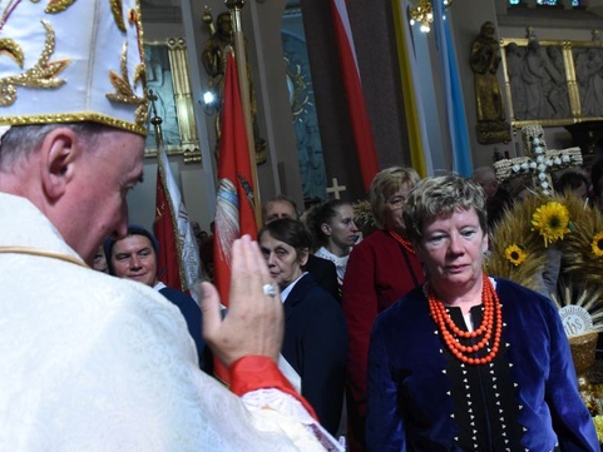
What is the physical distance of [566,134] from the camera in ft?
54.3

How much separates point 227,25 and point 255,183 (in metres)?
7.23

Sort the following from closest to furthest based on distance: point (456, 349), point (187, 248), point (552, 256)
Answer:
point (456, 349)
point (552, 256)
point (187, 248)

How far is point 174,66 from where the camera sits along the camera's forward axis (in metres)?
11.7

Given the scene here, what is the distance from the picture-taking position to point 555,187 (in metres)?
6.90

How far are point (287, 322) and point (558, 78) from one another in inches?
567

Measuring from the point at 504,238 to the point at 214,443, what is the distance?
2457 mm

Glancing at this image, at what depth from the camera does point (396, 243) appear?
4080 millimetres

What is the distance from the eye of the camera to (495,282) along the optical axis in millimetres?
2871

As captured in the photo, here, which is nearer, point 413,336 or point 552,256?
point 413,336

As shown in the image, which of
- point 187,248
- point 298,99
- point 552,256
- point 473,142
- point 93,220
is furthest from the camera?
point 298,99

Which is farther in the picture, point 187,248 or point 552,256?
point 187,248

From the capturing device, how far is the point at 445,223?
110 inches

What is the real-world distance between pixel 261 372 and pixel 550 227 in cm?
226

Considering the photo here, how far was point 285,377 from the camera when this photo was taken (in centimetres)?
149

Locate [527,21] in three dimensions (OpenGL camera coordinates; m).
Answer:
(4.52, 4.10, -16.66)

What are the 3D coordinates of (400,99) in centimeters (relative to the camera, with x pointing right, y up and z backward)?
(72, 92, -606)

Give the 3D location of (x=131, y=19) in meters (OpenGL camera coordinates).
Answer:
(-0.30, 0.37, -1.54)

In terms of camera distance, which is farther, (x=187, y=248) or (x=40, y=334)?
(x=187, y=248)

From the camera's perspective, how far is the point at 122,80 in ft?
4.84

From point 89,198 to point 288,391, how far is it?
0.46m

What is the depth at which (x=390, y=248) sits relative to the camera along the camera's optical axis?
4058 mm

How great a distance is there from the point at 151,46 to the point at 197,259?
662 centimetres
